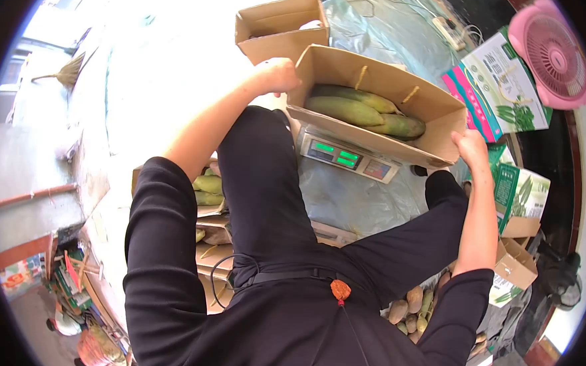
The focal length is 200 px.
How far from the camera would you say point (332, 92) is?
19.48 inches

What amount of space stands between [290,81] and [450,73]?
28.69 inches

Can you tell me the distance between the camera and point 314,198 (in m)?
0.716

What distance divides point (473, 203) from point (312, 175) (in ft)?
1.741

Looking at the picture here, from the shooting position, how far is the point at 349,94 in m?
0.470

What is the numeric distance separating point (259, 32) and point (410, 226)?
69.8cm

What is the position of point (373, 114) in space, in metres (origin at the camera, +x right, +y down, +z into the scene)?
(0.189, -0.162, 0.437)

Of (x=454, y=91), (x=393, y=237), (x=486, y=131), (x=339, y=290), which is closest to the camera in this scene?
(x=339, y=290)

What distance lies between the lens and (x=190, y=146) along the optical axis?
0.689 feet

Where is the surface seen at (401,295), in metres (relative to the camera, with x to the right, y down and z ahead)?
(0.249, 0.259, 0.368)

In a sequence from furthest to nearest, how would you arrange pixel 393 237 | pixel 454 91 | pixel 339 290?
pixel 454 91
pixel 393 237
pixel 339 290

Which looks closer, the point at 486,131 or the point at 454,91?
the point at 486,131

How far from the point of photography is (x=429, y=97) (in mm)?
349

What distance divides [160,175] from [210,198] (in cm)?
52.6

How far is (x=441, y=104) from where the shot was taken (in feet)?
1.126

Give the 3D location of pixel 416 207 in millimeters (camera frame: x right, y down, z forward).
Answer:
(480, 96, 688)

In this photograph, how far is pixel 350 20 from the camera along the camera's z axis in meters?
0.626

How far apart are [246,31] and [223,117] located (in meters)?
0.478

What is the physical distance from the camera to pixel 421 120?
473 millimetres

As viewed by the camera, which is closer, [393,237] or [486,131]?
[393,237]

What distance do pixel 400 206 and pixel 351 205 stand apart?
0.195 m

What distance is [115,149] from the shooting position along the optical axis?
829mm

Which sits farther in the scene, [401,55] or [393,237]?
[401,55]
